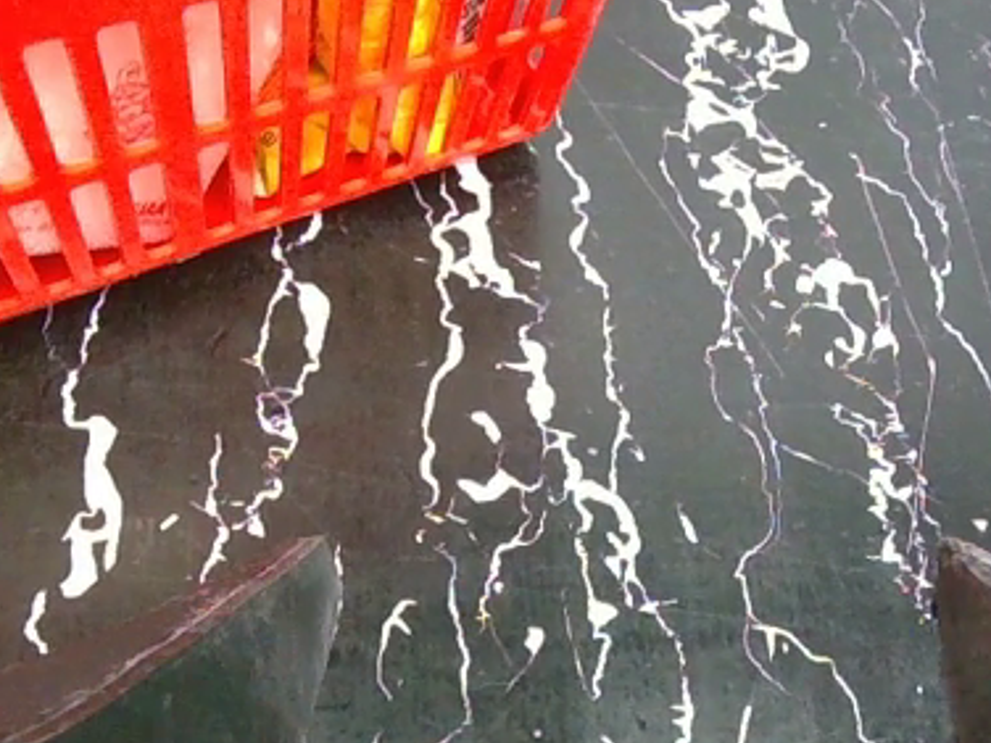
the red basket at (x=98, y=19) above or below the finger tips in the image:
above
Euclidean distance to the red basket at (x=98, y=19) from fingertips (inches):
6
